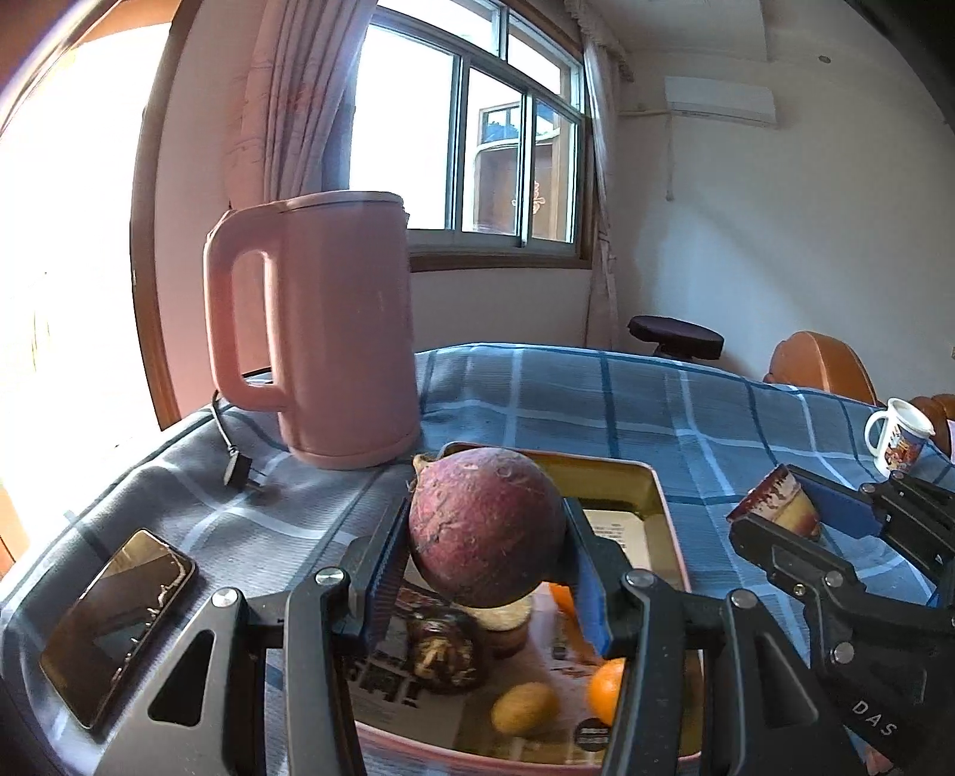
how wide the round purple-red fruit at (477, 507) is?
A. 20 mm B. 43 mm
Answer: B
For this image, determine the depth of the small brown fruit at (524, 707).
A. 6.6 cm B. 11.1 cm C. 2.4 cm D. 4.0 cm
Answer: B
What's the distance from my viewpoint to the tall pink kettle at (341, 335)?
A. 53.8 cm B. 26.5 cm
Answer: B
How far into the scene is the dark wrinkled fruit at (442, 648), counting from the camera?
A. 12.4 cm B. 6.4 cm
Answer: A
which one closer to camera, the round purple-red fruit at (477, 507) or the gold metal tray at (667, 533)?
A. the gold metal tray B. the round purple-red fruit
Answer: B
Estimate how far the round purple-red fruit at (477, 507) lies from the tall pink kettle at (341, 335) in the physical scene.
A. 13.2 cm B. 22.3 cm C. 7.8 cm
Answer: B
